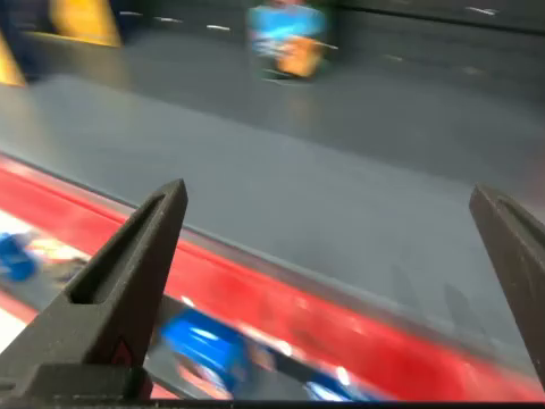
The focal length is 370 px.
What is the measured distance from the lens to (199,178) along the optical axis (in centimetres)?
26.3

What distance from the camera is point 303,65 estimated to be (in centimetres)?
32.8

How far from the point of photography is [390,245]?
210 millimetres

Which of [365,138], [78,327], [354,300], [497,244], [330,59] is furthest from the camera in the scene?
[330,59]

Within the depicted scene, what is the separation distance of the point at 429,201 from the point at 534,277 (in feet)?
0.50

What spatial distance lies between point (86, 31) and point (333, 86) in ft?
0.96

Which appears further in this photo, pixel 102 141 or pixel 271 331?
pixel 102 141

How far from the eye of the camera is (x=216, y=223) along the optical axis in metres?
0.23

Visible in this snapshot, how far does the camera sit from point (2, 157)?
29.9cm

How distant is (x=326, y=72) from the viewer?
36.9cm

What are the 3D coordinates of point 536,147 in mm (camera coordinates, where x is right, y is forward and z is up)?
(199, 266, 43)

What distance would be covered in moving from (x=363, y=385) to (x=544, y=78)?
29.3cm

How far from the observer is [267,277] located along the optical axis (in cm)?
20.8

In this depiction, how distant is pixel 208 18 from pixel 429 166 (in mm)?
332

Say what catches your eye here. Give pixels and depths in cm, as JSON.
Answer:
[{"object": "shelf board", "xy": [318, 148], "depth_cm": 28.1}]

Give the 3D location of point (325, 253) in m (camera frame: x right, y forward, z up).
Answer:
(0.030, 0.209, -0.028)

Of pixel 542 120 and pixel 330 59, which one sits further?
pixel 330 59

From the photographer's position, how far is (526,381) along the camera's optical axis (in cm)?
15.6
